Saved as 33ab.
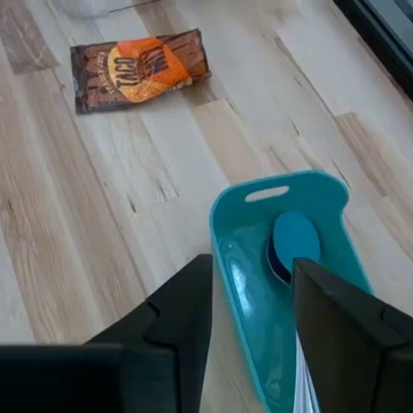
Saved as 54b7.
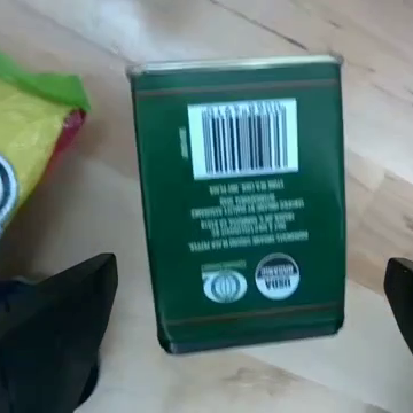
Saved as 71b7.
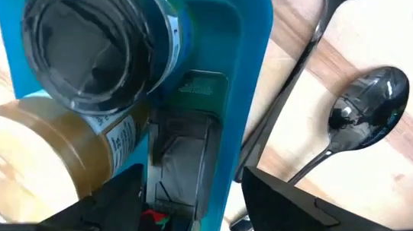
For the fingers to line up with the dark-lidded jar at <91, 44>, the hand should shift 35mm left.
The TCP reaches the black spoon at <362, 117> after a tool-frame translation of 111mm right, 10mm up and 54mm forward.
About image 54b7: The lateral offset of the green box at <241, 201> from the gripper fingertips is 5mm left.
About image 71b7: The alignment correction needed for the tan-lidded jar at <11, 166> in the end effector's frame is 72mm left and 10mm up.
